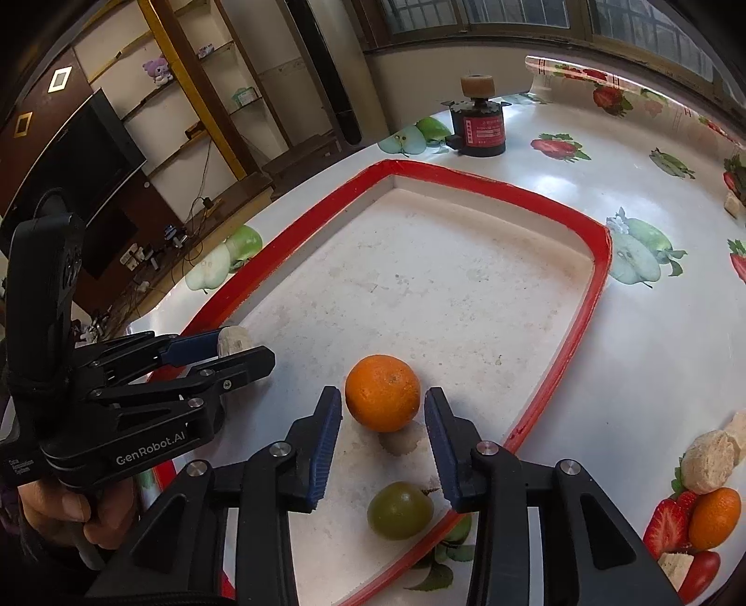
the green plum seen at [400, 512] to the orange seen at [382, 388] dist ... 53 millimetres
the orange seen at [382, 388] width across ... 34 millimetres
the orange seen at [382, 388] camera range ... 117 millimetres
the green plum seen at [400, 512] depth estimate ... 95 millimetres
